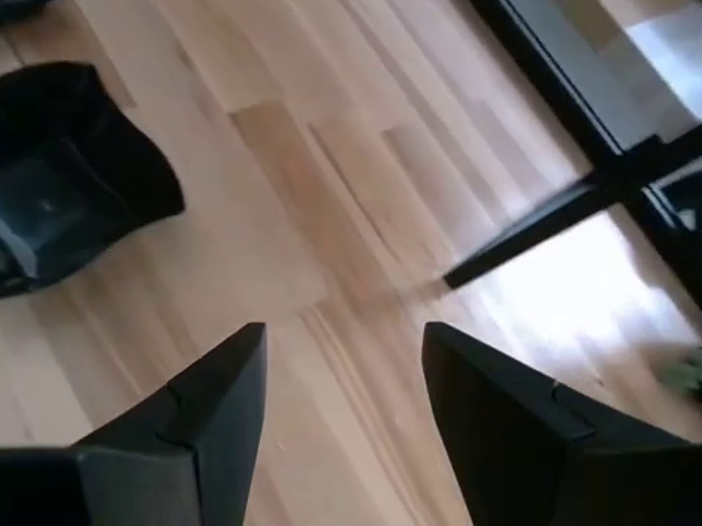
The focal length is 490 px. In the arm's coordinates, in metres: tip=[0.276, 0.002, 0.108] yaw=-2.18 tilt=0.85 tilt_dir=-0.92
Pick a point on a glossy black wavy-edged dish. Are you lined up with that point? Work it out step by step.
Glossy black wavy-edged dish: pixel (20, 159)
Going straight down, the gripper lands at: (239, 409)
Gap right in the picture ≈ -0.104 m
Gap up in the picture ≈ 0.091 m
Picture right, in the arm's axes = (cos(yaw), sin(yaw)) = (cos(-2.18), sin(-2.18)) = (-0.572, -0.820)
Picture up, in the arm's axes = (-sin(yaw), cos(yaw)) = (0.820, -0.572)
Move = gap right × picture right + gap up × picture up = -0.104 × (-0.572, -0.820) + 0.091 × (0.820, -0.572) = (0.134, 0.033) m
Goal = tip + move = (0.276, 0.002) + (0.134, 0.033) = (0.410, 0.035) m
Distance to move = √(0.134² + 0.033²) = 0.138 m
Lined up (within 0.02 m)? 0.138 ≥ 0.02, so no
